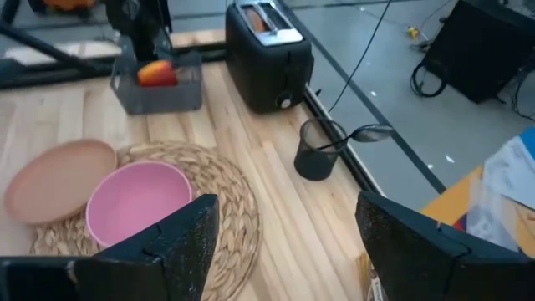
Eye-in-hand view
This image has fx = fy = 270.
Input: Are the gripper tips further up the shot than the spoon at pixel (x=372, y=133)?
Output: no
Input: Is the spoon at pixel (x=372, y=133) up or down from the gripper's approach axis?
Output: down
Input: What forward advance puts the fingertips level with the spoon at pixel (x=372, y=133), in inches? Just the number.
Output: 14.2
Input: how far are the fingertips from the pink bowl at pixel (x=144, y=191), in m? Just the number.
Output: 0.419
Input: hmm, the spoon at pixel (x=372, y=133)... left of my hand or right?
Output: right
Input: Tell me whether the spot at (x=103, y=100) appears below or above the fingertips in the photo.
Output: above
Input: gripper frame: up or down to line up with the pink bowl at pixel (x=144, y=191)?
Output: down
